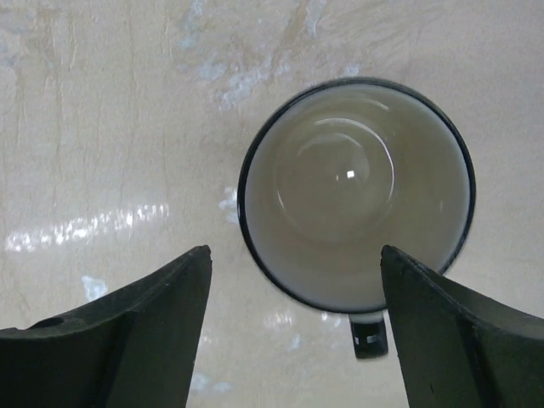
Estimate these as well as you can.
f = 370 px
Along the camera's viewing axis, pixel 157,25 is 21 centimetres out.
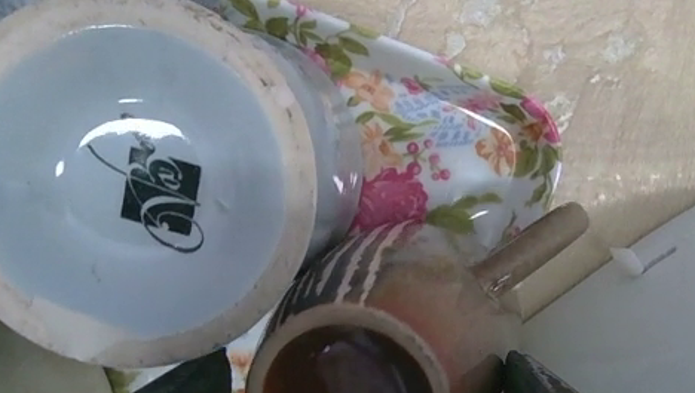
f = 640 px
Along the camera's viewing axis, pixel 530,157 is 20 centimetres out.
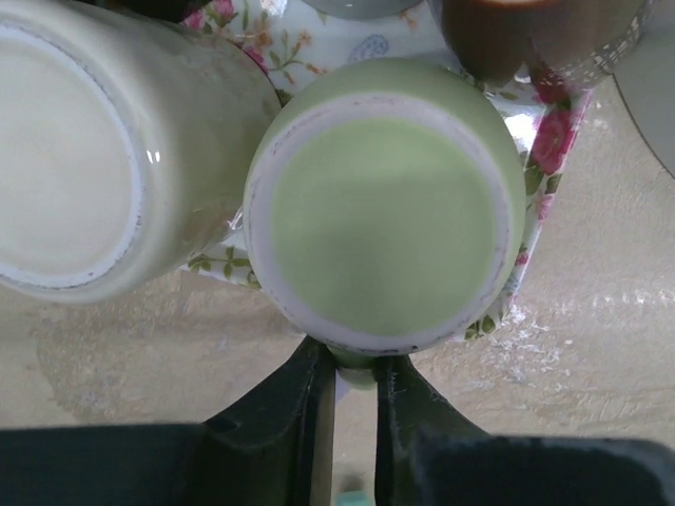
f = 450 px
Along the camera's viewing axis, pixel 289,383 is 9 centimetres out.
